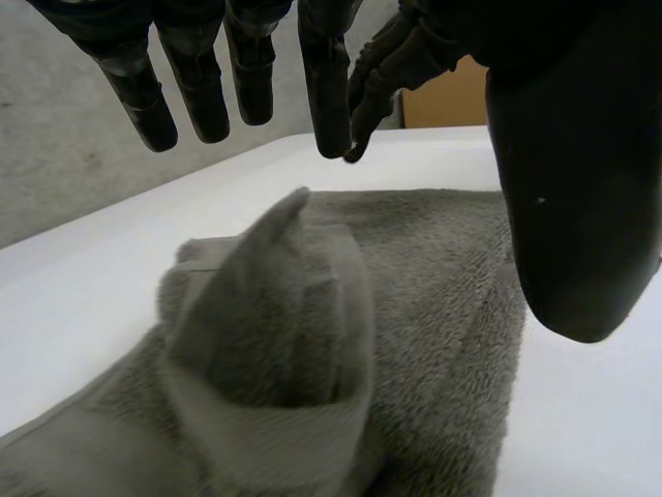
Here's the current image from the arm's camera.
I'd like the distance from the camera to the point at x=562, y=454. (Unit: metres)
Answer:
0.160
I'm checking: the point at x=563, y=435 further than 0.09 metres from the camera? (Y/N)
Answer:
Y
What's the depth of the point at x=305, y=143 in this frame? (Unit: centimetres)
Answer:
79.4
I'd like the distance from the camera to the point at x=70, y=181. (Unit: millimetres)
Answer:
591
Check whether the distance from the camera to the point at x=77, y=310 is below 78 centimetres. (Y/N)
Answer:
Y
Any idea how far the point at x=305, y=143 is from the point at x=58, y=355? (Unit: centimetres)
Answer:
60.7
